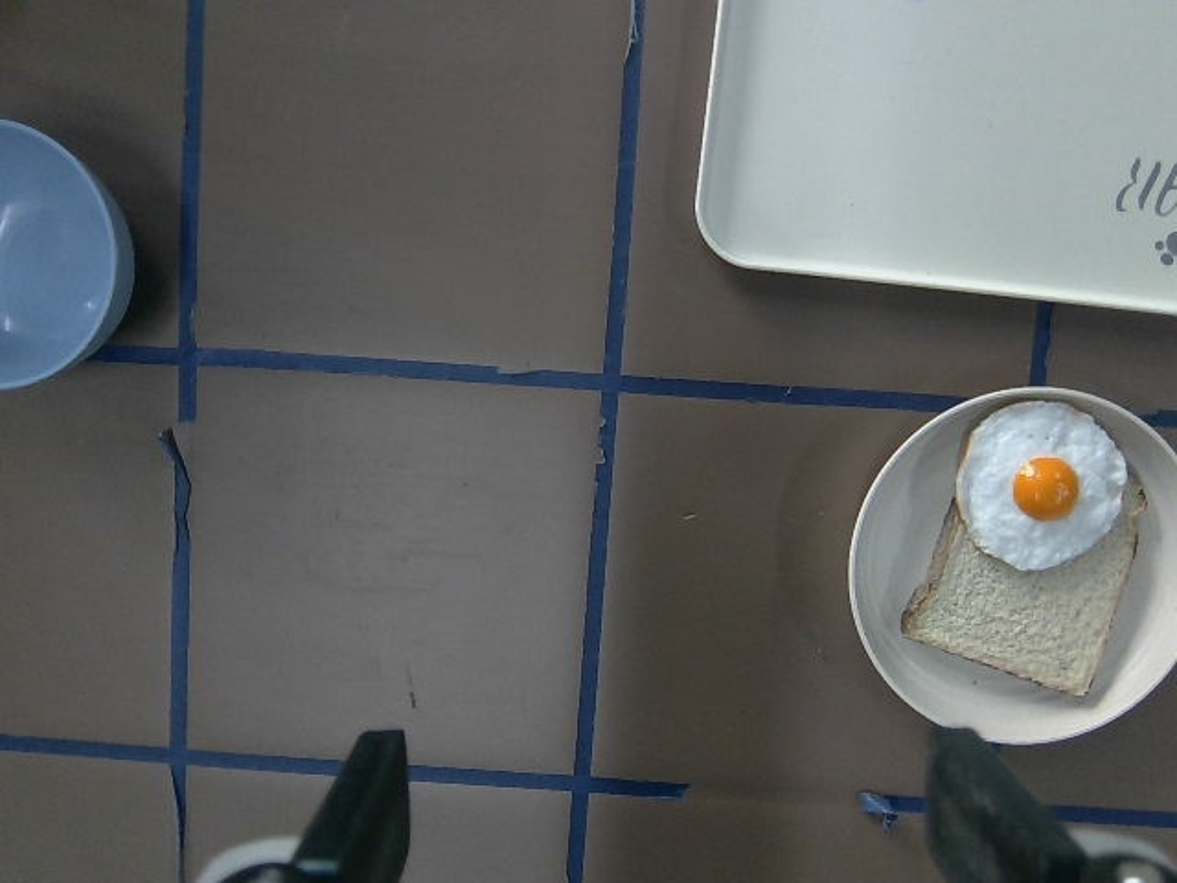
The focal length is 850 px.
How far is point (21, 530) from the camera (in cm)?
49.2
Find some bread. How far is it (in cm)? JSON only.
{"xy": [1032, 624], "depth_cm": 47.2}
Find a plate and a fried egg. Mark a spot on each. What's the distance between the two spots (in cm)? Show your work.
Plate: pixel (953, 690), depth ≈ 48.6 cm
Fried egg: pixel (1043, 473), depth ≈ 44.9 cm
Offset across the image ≈ 13.0 cm
Depth offset = 48.6 - 44.9 = 3.7 cm
Distance = √(offset across the image² + depth offset²) = √(13.0² + 3.7²) = 13.5 cm
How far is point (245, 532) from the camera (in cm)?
49.1
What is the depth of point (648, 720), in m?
0.500
